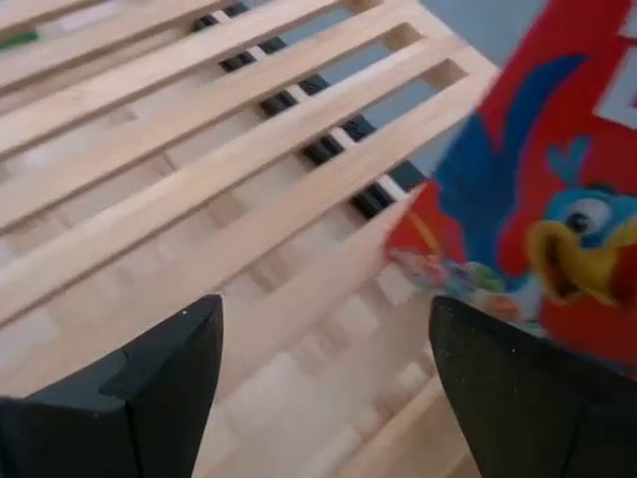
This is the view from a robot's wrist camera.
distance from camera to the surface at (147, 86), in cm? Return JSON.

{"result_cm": 16.7}

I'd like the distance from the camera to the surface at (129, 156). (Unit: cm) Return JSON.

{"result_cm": 14.8}

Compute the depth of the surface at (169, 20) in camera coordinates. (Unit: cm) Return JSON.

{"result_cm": 17.6}

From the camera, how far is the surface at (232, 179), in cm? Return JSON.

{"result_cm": 15.4}

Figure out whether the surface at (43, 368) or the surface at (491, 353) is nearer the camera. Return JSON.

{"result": "surface at (491, 353)"}

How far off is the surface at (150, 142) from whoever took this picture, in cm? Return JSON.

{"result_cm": 15.2}

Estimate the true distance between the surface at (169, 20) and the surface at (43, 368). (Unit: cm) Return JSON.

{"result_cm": 14.2}

